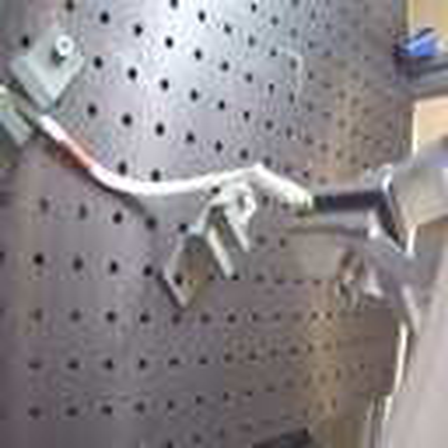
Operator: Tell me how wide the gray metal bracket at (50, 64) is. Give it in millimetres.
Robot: About 29 millimeters
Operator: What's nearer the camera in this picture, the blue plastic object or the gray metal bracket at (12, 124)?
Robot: The gray metal bracket
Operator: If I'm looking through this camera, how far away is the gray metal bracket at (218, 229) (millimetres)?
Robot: About 263 millimeters
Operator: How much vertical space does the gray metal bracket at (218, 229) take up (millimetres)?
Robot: About 30 millimeters
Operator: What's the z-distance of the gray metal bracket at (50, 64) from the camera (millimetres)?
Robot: About 197 millimeters
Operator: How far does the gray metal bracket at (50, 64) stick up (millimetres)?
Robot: About 27 millimeters
